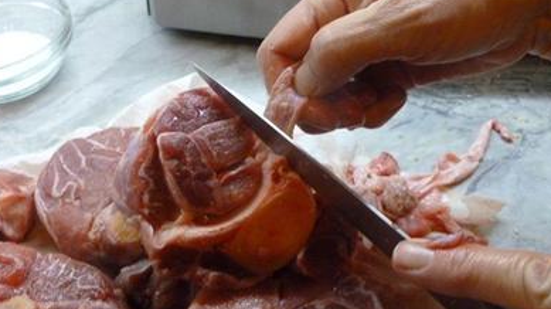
- How far from the camera would you say the kitchen knife at <376, 223> is, in centimetres? Tell me briefly.
- 43 centimeters.
- What's the distance from my viewpoint to the raw meat at <214, 186>, in centimetres? Tell me briefly.
- The camera is 45 centimeters from the raw meat at <214, 186>.
- Find the distance between the spot at pixel <346, 279> and the camera. [centimetres] Tell me briefly.
- It's roughly 46 centimeters from the lens.
- If you stretched a string from the raw meat at <214, 186> straight to the spot at pixel <346, 279>, how long would it be, in centimetres? Tell me briefly.
- Straight line: 7 centimeters.
- Give me the range from the camera to the spot at pixel <251, 237>. [centimetres] Tell me briefly.
- Estimated at 44 centimeters.
- Depth estimate for the spot at pixel <77, 203>, please. [centimetres] Tell me briefly.
- It's roughly 50 centimeters from the lens.
- what depth is the spot at pixel <323, 87> at
[centimetres] Tell me briefly.
- Roughly 49 centimeters from the viewpoint.
